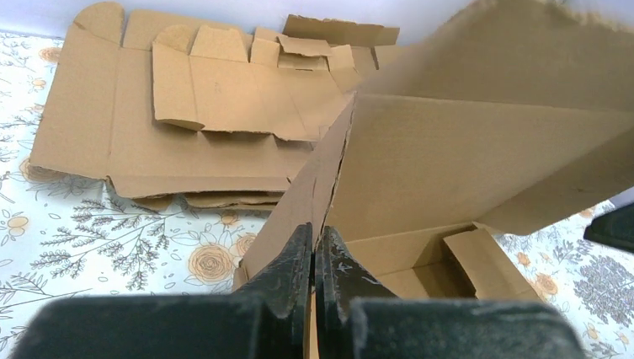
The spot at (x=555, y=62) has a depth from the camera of 14.7 cm.
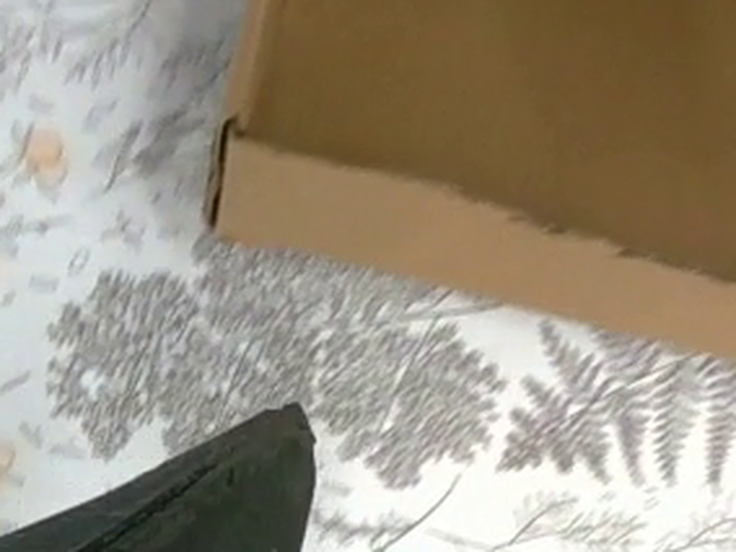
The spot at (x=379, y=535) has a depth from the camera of 38.1 cm.
